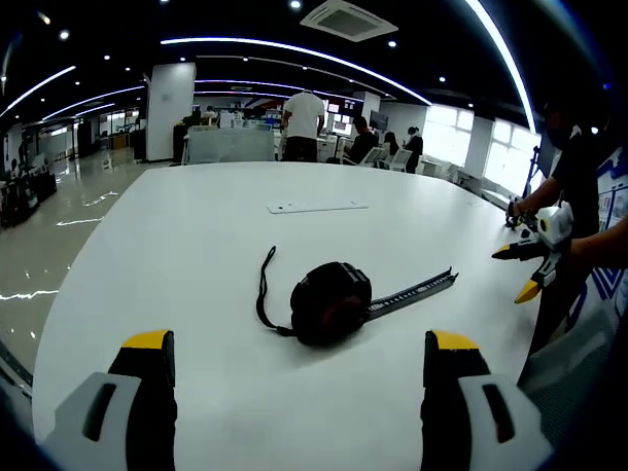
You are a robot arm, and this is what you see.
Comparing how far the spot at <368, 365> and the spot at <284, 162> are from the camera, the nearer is the spot at <368, 365>.
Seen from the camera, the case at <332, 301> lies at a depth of 19.4 cm.
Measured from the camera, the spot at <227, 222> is 43.1 cm away.
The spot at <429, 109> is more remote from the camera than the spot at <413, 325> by 512.4 cm.
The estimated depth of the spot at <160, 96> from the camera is 334.9 cm.
